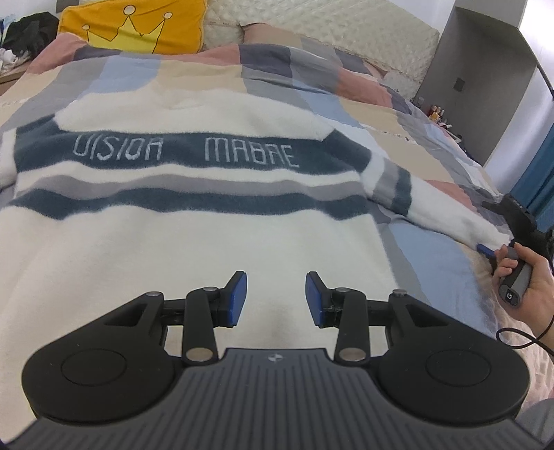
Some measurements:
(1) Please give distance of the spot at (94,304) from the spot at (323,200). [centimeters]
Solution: 26.8 centimeters
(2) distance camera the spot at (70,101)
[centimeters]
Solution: 39.3 centimeters
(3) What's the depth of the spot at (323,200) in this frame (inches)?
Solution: 12.5 inches
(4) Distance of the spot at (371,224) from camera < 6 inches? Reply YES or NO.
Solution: NO
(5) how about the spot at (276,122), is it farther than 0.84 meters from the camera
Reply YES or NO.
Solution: NO
